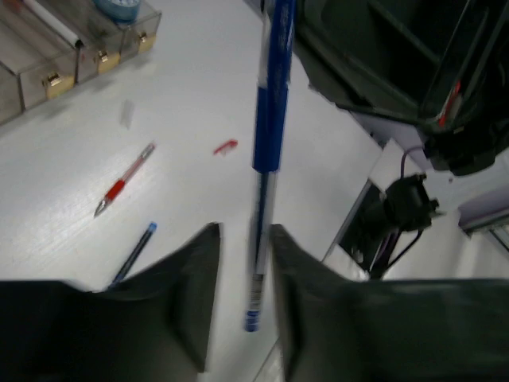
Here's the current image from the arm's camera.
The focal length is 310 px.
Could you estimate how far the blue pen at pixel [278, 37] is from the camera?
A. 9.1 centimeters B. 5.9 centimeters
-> A.
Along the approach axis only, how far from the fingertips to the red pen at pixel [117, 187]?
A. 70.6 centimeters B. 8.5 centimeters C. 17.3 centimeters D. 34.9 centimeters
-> C.
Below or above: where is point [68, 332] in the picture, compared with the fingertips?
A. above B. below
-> B.
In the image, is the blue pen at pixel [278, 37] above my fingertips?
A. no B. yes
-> B.
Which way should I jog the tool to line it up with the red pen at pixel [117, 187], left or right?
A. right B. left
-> B.
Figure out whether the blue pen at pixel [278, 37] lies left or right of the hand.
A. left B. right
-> B.
